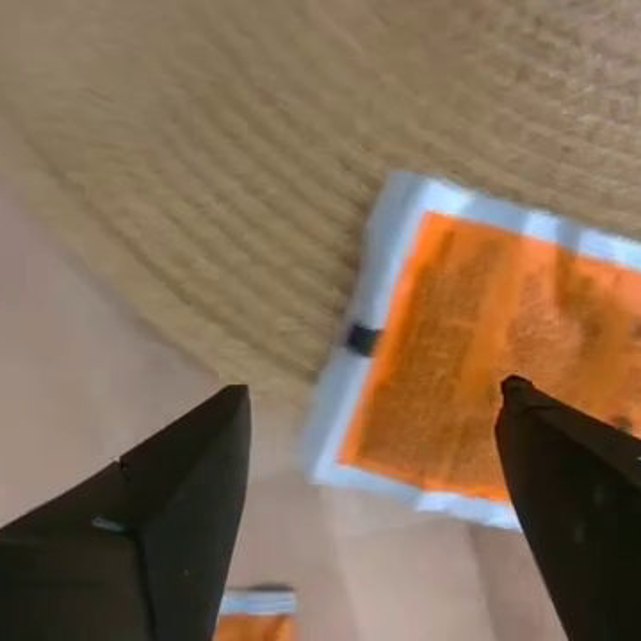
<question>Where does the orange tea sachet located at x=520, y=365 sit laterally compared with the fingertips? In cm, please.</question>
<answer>2.8 cm to the right</answer>
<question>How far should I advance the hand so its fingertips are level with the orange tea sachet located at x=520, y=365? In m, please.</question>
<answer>about 0.010 m</answer>
